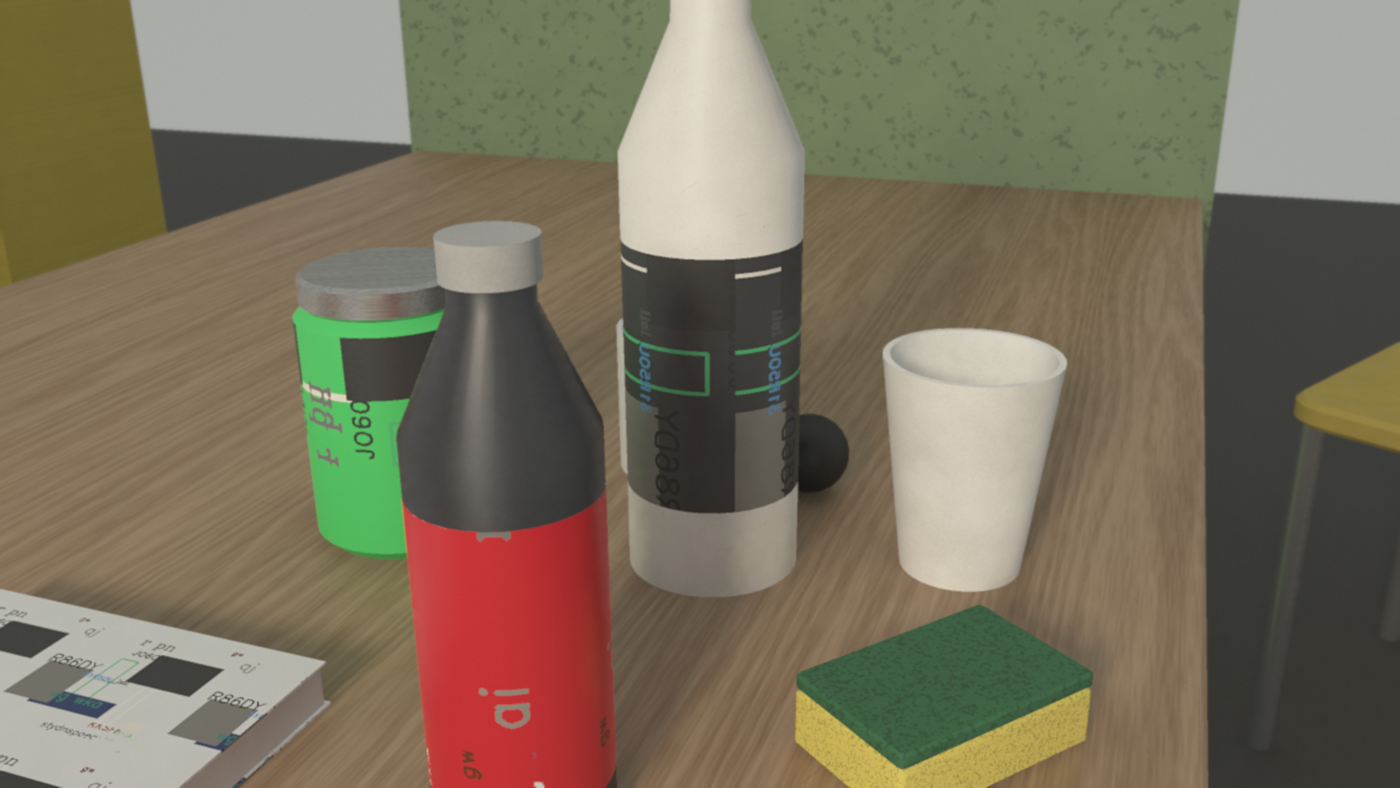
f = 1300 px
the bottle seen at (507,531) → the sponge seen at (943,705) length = 16.5 centimetres
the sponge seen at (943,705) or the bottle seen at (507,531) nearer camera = the bottle
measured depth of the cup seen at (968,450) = 53.1 centimetres
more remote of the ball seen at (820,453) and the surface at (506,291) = the ball seen at (820,453)
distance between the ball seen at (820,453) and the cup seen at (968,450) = 11.6 centimetres
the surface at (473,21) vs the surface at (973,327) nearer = the surface at (973,327)
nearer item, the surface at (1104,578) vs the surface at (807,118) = the surface at (1104,578)
